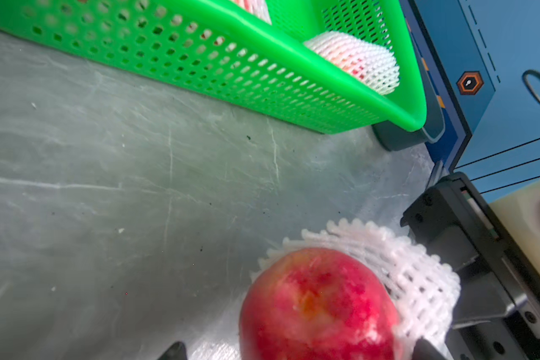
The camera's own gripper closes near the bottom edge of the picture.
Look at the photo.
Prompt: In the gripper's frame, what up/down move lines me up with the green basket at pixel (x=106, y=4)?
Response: up: 4.0in

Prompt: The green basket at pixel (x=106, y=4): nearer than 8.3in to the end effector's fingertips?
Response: yep

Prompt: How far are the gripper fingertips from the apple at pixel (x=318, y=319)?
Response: approx. 0.6in

